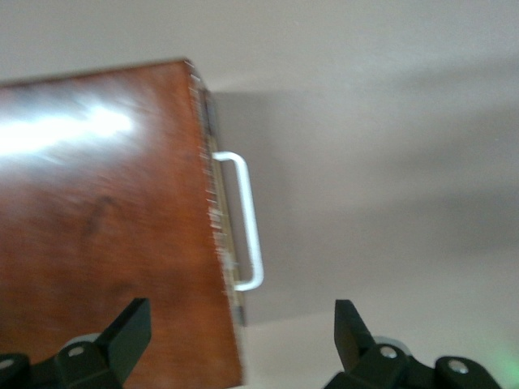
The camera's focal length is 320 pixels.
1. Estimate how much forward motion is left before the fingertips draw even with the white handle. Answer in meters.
I'd say 0.357 m.
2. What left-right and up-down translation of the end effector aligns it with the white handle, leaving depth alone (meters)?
Correction is 0.023 m to the left and 0.056 m up.
